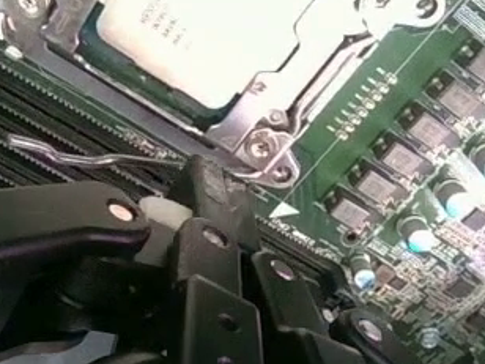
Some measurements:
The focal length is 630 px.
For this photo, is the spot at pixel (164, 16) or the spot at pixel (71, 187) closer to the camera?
spot at pixel (71, 187)
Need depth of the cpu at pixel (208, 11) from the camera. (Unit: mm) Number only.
152
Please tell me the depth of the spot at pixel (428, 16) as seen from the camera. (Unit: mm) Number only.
166
